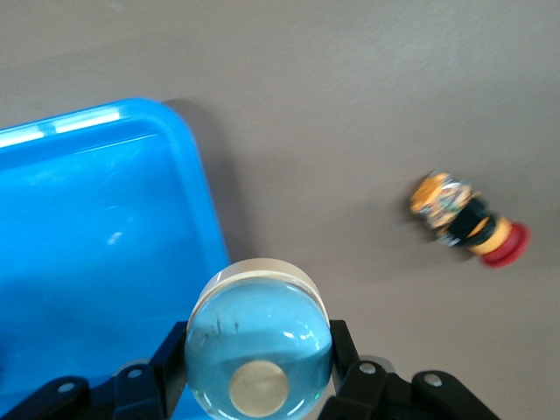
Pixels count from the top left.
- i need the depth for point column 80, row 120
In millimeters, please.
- Approx. 210 mm.
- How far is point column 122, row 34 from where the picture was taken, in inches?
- Approx. 9.0 in.
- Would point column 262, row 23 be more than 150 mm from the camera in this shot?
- Yes.
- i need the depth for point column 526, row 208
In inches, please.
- Approx. 10.3 in.
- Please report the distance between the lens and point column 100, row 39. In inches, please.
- Approx. 9.1 in.
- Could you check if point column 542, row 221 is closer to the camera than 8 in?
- No.
